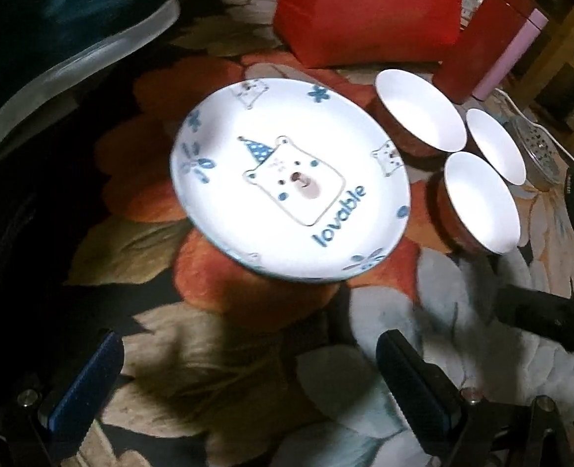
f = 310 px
Prompt: If I drew a straight line from pixel (359, 214) to pixel (207, 284), how long would it be in metres? Leave out the unit.
Response: 0.134

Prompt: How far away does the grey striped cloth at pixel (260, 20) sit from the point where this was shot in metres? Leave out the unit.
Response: no grey striped cloth in this image

Prompt: Tell me the distance from the viewpoint to pixel (367, 51). Report lengths in metres. Leave out the unit.
Response: 0.323

Prompt: Range to the flowered desk at pixel (235, 391) in metres? Leave out the unit.
Response: 0.183

